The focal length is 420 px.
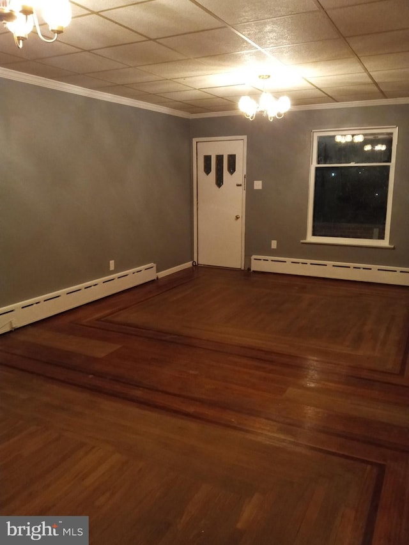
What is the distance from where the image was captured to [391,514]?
1.88 meters

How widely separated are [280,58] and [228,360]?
2.51 metres

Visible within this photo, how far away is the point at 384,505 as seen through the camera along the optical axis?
1932 mm

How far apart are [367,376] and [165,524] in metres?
2.00

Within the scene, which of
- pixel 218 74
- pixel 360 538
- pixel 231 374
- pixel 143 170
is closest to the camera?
pixel 360 538

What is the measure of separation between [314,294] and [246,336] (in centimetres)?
175

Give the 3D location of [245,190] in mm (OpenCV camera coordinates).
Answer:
(636, -1291, 6594)

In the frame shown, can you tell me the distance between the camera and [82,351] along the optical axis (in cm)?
365

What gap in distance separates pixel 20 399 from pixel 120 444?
3.00ft

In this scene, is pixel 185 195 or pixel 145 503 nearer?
pixel 145 503

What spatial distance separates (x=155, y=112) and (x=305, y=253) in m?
2.99

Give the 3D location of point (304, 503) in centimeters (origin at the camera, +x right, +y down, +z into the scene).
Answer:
(46, 106, 194)

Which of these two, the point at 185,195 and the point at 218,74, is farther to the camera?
the point at 185,195

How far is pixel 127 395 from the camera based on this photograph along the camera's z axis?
2.91m

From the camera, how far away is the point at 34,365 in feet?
11.1

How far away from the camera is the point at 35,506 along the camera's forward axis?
1.90 metres

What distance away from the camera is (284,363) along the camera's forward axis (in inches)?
134

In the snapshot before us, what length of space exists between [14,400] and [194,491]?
1.48 m

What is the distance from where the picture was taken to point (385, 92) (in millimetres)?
4957

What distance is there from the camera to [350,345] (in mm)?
3773

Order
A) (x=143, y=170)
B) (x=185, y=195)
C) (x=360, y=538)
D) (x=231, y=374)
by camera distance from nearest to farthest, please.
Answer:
1. (x=360, y=538)
2. (x=231, y=374)
3. (x=143, y=170)
4. (x=185, y=195)

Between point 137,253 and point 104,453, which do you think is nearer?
point 104,453

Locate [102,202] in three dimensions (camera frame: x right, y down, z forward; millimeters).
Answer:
(-1243, -849, 5133)
